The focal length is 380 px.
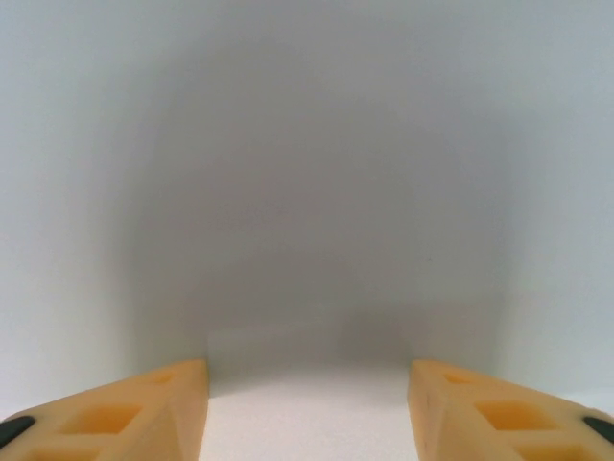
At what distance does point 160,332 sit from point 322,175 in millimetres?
53

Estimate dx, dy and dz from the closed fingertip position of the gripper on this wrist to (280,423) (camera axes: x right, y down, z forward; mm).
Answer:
(-7, 12, 2)

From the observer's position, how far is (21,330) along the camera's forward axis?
88 mm

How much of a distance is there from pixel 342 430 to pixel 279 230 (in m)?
0.055

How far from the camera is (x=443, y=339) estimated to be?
3.49 inches

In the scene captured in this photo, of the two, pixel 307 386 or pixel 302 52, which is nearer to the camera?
pixel 302 52

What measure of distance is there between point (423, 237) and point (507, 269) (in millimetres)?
21

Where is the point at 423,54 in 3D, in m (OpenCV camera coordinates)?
(0.022, -0.035, 0.072)

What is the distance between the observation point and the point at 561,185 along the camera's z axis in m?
0.079

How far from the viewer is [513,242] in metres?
0.082

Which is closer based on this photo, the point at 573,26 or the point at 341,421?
the point at 573,26

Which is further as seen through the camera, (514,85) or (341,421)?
(341,421)

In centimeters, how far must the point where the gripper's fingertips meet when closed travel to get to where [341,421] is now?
1.4

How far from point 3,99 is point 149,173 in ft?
0.102

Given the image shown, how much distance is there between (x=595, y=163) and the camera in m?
0.078

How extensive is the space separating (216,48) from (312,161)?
0.093ft

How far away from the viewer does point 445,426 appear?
0.070 metres

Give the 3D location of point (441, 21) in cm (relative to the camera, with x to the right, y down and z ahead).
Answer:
(2.5, -4.0, 7.0)

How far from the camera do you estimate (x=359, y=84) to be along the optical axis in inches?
2.89

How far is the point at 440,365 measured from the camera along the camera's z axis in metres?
0.084

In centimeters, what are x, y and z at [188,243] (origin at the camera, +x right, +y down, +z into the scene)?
(-2.6, 0.2, 8.2)

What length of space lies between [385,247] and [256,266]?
0.029 meters

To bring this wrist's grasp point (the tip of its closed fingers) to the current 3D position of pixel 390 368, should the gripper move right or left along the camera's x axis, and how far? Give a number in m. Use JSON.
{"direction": "right", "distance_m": 0.020}

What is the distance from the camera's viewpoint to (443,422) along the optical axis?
7.0 cm
